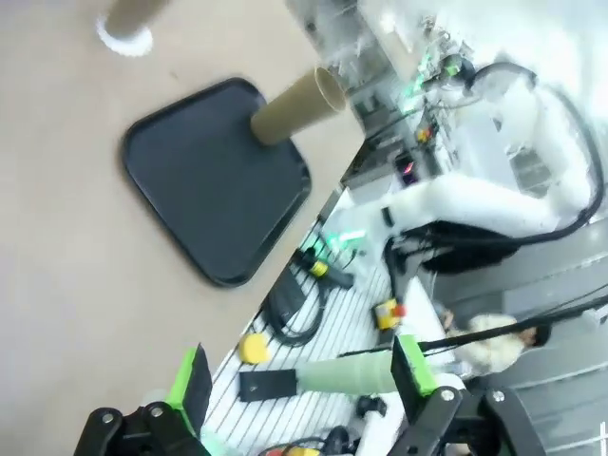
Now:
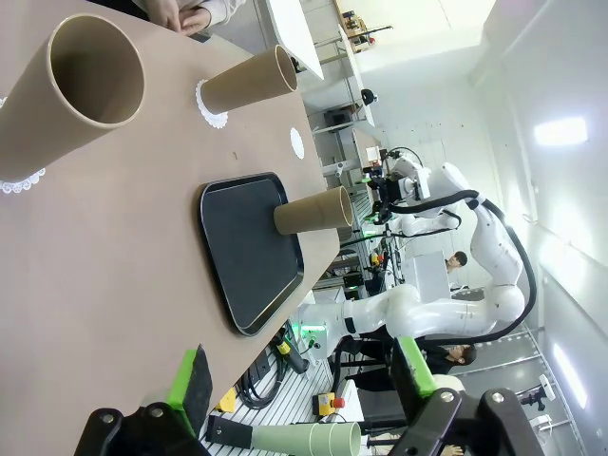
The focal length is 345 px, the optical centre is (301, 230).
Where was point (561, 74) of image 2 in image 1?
out of view
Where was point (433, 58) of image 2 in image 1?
out of view
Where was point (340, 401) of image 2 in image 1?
[401, 309]
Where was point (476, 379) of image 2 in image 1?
[551, 246]
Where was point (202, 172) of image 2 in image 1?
[128, 111]
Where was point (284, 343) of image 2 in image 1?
[317, 263]
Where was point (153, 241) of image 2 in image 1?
[70, 222]
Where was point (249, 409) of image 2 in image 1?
[290, 349]
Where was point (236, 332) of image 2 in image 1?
[219, 286]
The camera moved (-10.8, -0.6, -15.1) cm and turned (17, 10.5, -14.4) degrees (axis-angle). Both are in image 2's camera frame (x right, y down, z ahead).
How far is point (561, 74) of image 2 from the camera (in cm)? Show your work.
In image 1: out of view, so can't triangulate
Depth by eye ~ 233.7 cm
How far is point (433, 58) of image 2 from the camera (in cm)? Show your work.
In image 1: out of view, so can't triangulate
Depth by eye ~ 366.2 cm
